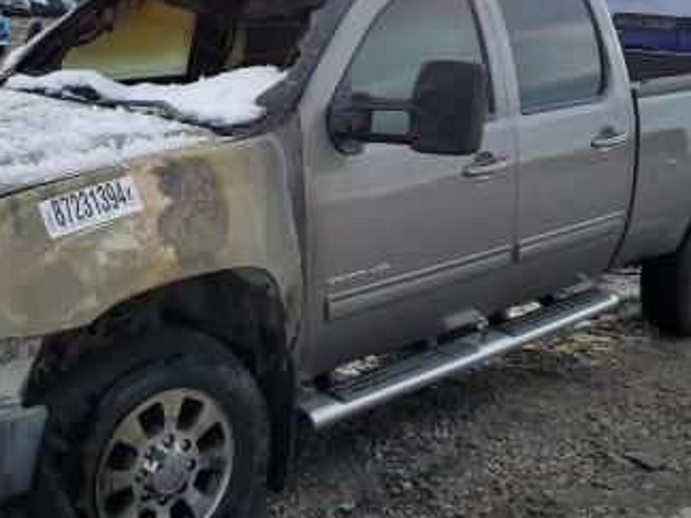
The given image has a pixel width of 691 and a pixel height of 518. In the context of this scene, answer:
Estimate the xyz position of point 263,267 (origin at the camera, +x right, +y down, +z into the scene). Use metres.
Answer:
(-0.25, 0.03, 3.20)

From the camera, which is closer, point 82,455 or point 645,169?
point 82,455

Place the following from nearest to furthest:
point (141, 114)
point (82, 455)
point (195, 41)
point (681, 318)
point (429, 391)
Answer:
point (82, 455), point (141, 114), point (195, 41), point (429, 391), point (681, 318)

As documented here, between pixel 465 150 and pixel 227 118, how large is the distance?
74 cm

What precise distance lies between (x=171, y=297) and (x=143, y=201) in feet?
1.44

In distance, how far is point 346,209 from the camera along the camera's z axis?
353 cm

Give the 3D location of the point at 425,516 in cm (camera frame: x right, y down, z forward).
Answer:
(27, 90, 382)

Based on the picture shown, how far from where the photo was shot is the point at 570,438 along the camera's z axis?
4649 millimetres

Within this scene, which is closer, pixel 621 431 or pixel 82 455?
pixel 82 455

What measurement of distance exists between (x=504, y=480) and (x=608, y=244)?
1.38 m

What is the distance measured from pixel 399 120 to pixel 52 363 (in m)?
1.30

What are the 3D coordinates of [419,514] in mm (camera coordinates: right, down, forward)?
(253, 897, 3829)

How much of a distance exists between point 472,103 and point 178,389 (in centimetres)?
118

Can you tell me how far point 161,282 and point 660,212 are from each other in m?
3.17

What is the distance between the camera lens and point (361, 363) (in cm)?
506

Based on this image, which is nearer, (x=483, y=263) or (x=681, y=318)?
(x=483, y=263)

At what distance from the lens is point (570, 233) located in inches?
185

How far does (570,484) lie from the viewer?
4.19 meters

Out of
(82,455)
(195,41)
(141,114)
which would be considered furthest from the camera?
(195,41)

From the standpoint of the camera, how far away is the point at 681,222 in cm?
558

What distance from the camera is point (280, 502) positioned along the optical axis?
3.81 m

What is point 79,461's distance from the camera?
2865mm

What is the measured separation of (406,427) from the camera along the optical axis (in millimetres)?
4585
